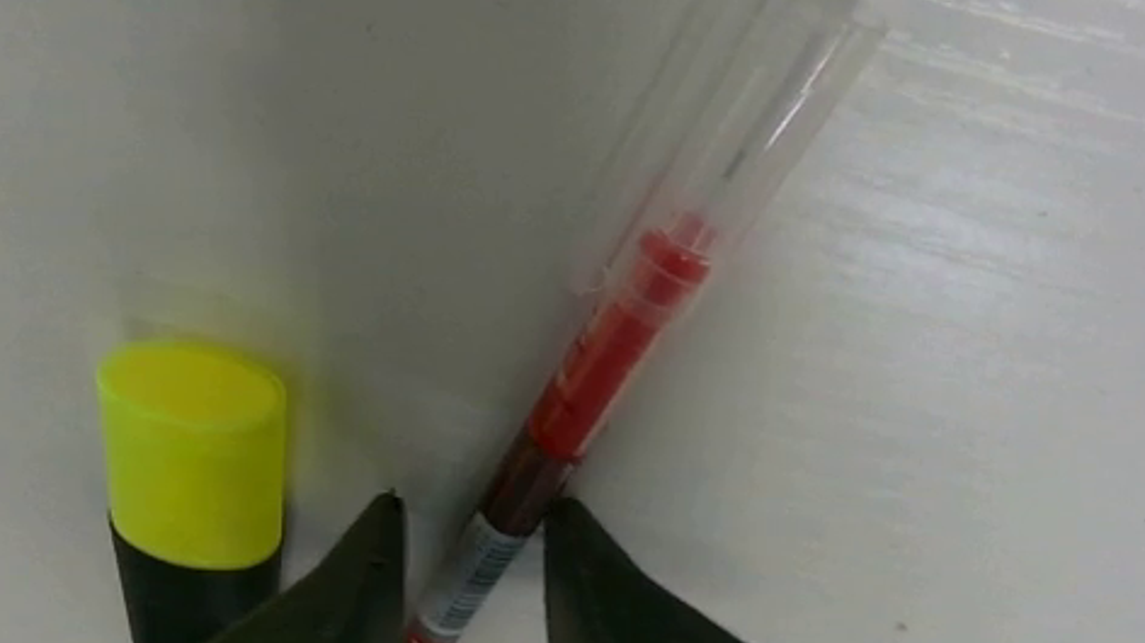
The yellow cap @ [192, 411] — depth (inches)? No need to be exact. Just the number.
5

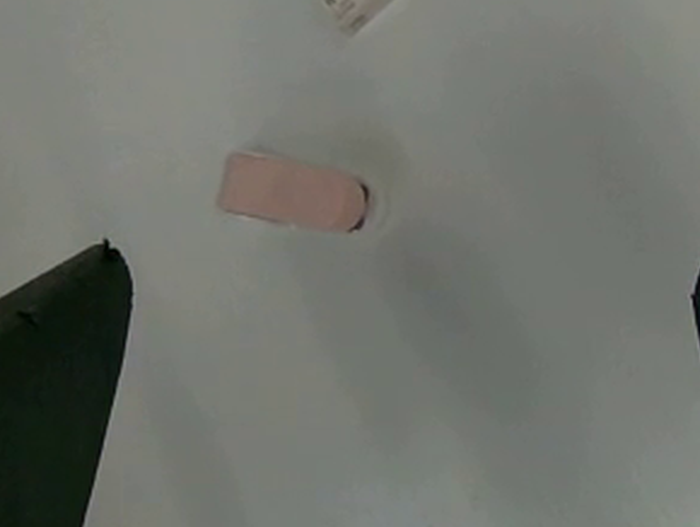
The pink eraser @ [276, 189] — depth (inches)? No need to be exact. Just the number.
14

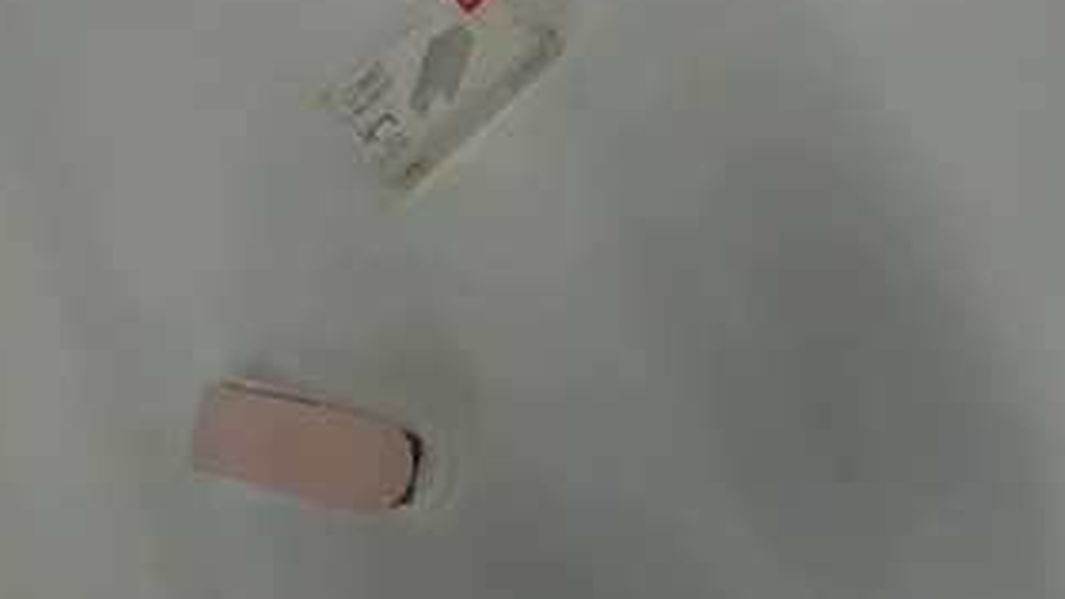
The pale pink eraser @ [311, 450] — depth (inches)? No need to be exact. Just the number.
12

